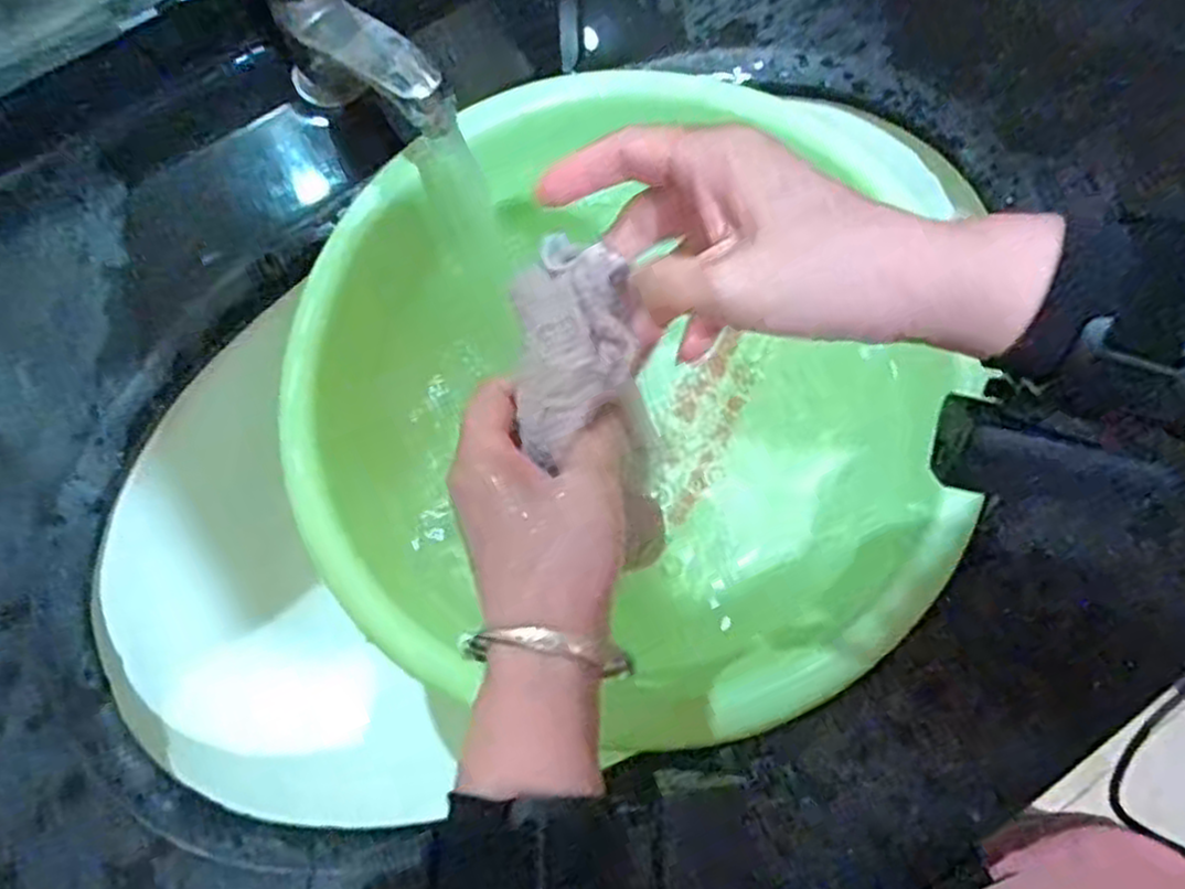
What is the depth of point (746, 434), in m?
0.396
